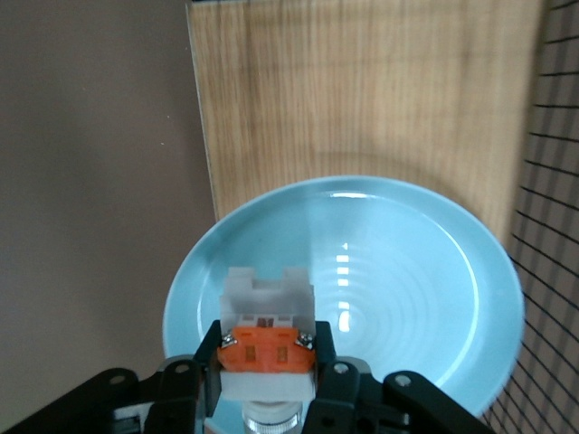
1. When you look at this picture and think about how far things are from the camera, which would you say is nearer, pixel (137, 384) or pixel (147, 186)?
pixel (137, 384)
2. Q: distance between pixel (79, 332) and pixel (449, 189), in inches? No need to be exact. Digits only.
16
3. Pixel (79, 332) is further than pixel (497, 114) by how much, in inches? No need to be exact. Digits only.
9
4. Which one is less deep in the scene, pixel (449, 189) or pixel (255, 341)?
pixel (255, 341)
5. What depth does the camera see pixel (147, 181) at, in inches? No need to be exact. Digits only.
13
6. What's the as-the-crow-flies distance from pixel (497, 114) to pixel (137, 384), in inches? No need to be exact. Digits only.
7
